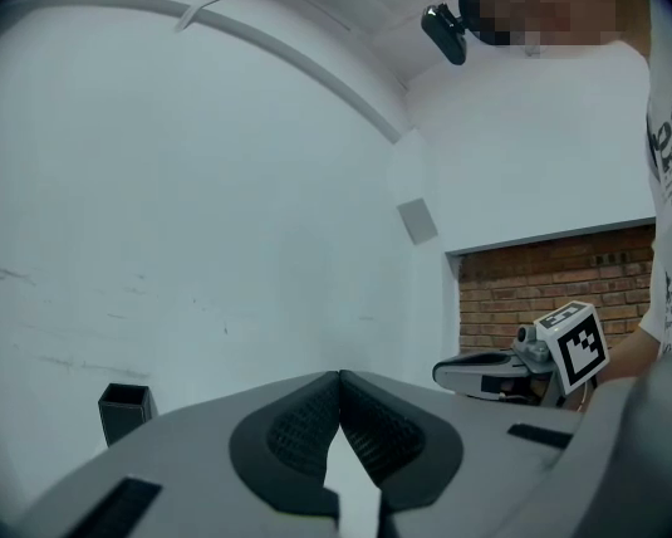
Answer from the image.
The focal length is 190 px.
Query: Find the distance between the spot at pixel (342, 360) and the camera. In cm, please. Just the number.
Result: 60.4
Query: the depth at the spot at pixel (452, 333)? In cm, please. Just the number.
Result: 89.4
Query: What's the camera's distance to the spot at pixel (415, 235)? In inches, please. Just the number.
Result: 40.1
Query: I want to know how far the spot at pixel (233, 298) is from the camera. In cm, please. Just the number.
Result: 42.6
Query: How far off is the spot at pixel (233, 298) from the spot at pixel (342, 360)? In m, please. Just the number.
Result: 0.404
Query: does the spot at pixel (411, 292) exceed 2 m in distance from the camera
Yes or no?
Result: No.
